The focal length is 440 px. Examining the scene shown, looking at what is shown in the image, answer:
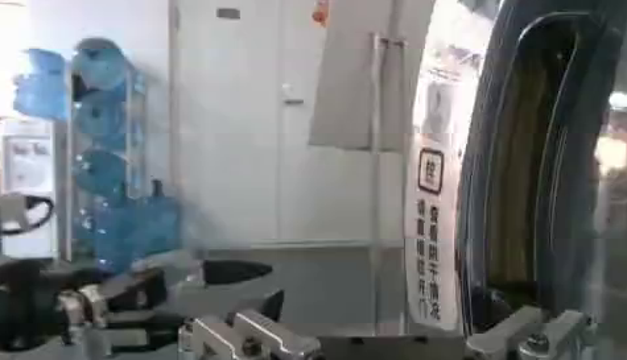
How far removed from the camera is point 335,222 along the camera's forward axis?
12.722ft

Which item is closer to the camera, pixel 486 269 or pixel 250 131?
pixel 486 269

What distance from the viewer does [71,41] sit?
3.631 meters

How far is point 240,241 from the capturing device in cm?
377.5

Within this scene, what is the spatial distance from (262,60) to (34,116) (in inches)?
66.64

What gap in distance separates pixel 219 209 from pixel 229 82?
106.6 cm

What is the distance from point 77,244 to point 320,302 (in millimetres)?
1853

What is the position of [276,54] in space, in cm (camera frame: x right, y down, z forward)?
(-30.6, -107.2, 384.3)

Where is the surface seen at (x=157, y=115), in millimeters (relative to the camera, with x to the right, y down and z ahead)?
(-1251, -521, 3717)

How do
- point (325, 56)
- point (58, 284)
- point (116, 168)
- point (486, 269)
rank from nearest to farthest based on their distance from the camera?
1. point (486, 269)
2. point (58, 284)
3. point (325, 56)
4. point (116, 168)

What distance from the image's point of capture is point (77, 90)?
3.143m

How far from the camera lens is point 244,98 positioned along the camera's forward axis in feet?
12.506

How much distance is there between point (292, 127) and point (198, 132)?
77.5 centimetres

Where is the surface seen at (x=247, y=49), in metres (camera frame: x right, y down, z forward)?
(-0.547, -1.102, 3.816)

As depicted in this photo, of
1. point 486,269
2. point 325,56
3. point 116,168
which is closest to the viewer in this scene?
point 486,269

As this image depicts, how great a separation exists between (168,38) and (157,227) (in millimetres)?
1576

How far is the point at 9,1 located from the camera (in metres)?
4.252

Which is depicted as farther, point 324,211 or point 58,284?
point 324,211

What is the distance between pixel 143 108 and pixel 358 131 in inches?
103.68

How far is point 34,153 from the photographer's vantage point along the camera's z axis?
3.031 meters

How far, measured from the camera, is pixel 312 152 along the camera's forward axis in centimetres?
386.9

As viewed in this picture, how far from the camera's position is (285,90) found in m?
3.844

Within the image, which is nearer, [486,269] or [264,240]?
[486,269]
